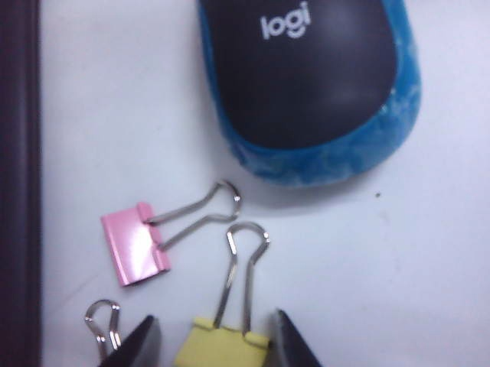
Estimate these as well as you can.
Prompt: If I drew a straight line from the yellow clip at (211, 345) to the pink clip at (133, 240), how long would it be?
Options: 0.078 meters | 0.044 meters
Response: 0.044 meters

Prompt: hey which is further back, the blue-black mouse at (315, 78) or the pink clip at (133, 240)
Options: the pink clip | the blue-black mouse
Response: the pink clip

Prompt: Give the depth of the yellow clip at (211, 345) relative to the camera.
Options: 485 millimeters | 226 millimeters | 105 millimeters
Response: 105 millimeters

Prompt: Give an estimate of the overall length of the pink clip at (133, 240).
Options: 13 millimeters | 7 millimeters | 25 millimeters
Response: 25 millimeters

